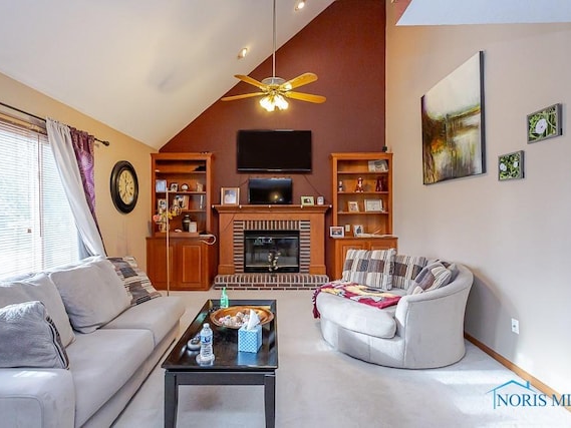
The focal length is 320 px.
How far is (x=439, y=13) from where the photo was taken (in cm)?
161

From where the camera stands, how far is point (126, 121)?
14.2 feet

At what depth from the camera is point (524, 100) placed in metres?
2.64

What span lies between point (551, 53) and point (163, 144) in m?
5.40

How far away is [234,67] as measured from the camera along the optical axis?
17.5ft

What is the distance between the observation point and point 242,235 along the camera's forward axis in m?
5.74

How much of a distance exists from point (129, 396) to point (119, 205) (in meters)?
2.84

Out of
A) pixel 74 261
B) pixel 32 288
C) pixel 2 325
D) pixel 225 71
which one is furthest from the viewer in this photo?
pixel 225 71

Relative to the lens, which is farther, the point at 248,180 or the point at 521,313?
the point at 248,180

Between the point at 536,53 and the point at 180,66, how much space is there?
12.2 feet

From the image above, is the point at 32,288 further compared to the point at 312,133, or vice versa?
the point at 312,133

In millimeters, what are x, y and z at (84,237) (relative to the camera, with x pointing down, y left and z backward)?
(245, 2136, -3367)

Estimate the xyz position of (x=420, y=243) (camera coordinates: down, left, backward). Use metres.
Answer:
(0.41, -1.91, -4.59)

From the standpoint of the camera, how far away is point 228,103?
5.92 m

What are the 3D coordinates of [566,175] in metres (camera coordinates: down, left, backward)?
(-0.26, -1.93, -2.25)

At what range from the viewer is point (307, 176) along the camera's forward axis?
19.7ft

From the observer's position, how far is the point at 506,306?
2.80 metres

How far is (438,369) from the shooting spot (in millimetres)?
2719

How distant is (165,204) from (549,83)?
5269mm

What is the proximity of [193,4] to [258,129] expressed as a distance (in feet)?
8.91

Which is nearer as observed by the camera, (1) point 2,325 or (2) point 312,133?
(1) point 2,325

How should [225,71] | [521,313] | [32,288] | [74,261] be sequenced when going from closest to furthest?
[32,288] → [521,313] → [74,261] → [225,71]

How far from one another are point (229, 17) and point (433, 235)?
378 cm
